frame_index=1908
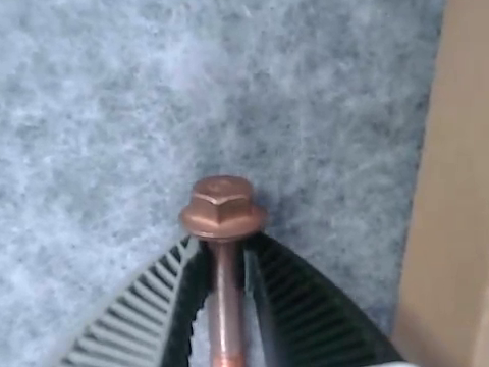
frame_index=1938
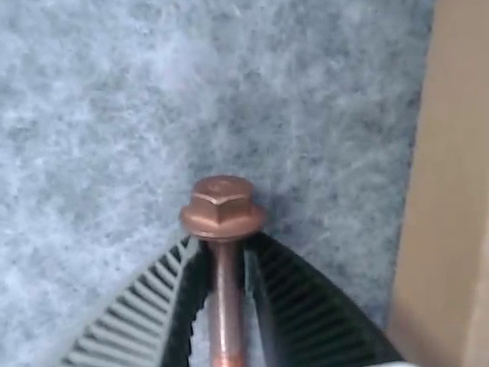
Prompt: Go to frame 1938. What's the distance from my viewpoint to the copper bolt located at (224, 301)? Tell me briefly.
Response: Roughly 116 millimetres from the viewpoint.

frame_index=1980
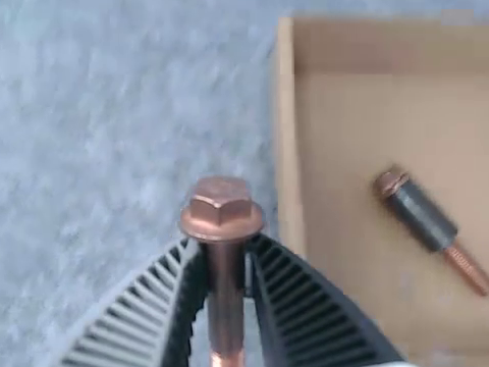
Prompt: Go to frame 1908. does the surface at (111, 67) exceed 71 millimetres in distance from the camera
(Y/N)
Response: Y

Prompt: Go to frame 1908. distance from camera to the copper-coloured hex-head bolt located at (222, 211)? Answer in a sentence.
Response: I'd estimate 104 millimetres.

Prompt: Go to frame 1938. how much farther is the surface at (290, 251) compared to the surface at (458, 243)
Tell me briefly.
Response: 24 millimetres, approximately.

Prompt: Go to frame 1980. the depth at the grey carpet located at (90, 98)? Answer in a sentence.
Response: I'd say 238 millimetres.

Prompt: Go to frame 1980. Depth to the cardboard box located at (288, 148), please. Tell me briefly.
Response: Around 191 millimetres.

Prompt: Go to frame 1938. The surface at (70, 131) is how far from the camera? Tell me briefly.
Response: Looks like 114 millimetres.

